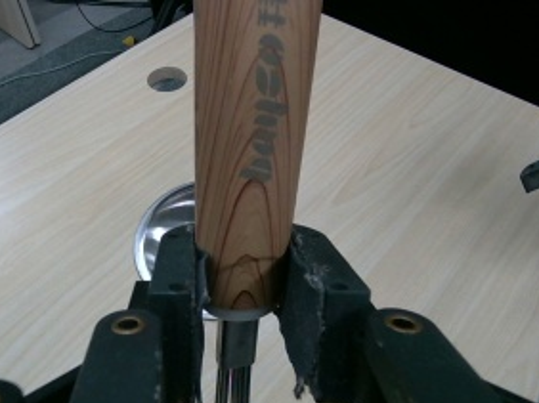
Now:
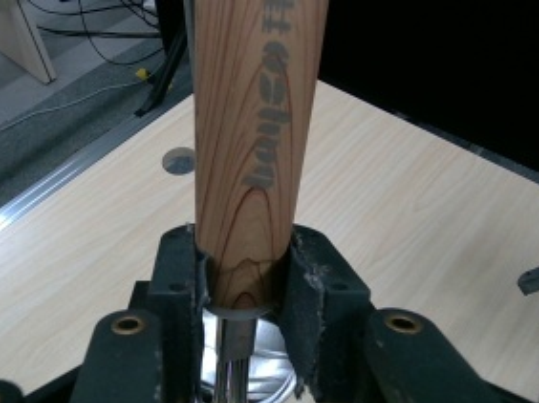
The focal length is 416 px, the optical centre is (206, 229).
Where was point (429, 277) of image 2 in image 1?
[424, 189]
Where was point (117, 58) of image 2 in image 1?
[104, 25]
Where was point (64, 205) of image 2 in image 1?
[41, 117]
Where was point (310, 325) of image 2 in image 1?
on the gripper
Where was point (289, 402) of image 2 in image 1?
hidden
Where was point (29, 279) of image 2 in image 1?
[1, 186]
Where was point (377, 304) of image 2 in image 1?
[371, 212]
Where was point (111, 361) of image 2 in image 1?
on the gripper
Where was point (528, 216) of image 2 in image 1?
[526, 134]
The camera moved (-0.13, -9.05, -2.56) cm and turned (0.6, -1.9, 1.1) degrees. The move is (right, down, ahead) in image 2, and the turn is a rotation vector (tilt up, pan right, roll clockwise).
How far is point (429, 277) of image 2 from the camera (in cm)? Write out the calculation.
In image 1: (424, 189)
Lens distortion: small
Without the rotation = (424, 189) rotated by (-0.6, 1.9, -1.1) degrees = (441, 188)
Shift in y = 188 − 277 = -89 px
Pixels from centre = 188 − 229 = -41 px
Depth = (focal length × move down − pixels from centre × move ahead) / shift = (416 × (-9.05) − (-41) × (-2.56)) / (-89) = (-3764.8 − 104.96) / (-89) = -3869.76 / (-89) = 43.5 cm
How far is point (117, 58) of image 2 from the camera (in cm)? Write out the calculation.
In image 1: (104, 25)
Lens distortion: small
Without the rotation = (104, 25) rotated by (-0.6, 1.9, -1.1) degrees = (115, 34)
Shift in y = 34 − 58 = -24 px
Pixels from centre = 34 − 229 = -195 px
Depth = (focal length × move down − pixels from centre × move ahead) / shift = (416 × (-9.05) − (-195) × (-2.56)) / (-24) = (-3764.8 − 499.2) / (-24) = -4264 / (-24) = 177.7 cm
